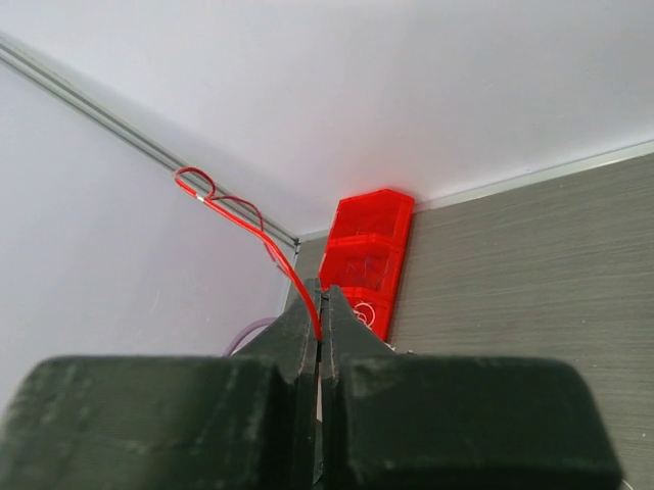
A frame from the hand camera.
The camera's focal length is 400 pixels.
How far is the spot at column 534, row 461 away from the spot at column 523, row 117? [cm] Digits only.
Answer: 72.5
How far is the spot at column 313, row 205 away from the spot at column 16, row 91? [cm] Digits only.
Answer: 63.9
How far is the spot at column 246, row 310 away from the spot at column 290, row 178? [cm] Digits only.
Answer: 36.9
The spot at column 16, row 91 and the spot at column 246, row 310: which of them is farther from the lens?
Answer: spot at column 246, row 310
